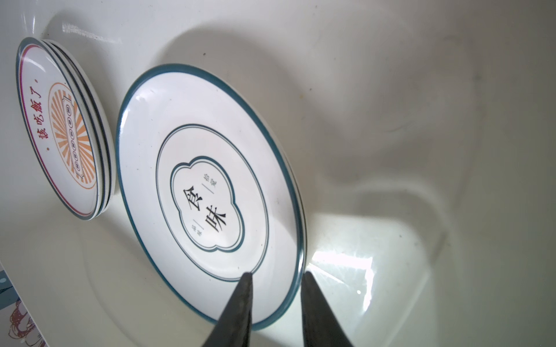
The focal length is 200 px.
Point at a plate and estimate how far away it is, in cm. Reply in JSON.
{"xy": [211, 194], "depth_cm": 14.2}
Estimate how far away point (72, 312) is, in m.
0.211
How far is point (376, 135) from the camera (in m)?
0.090
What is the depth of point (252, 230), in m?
0.131
